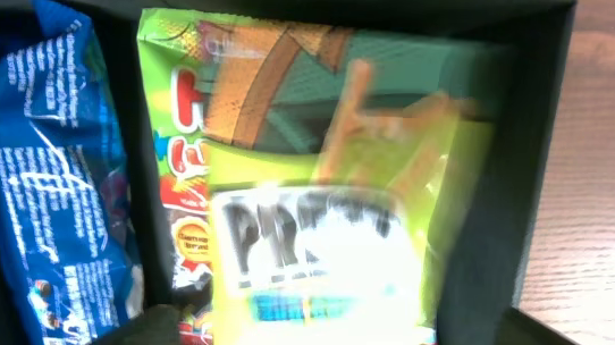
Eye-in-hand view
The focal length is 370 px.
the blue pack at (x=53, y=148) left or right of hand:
left
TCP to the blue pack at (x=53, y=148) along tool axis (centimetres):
5
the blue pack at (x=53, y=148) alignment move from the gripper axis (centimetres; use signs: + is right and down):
[-9, -3]
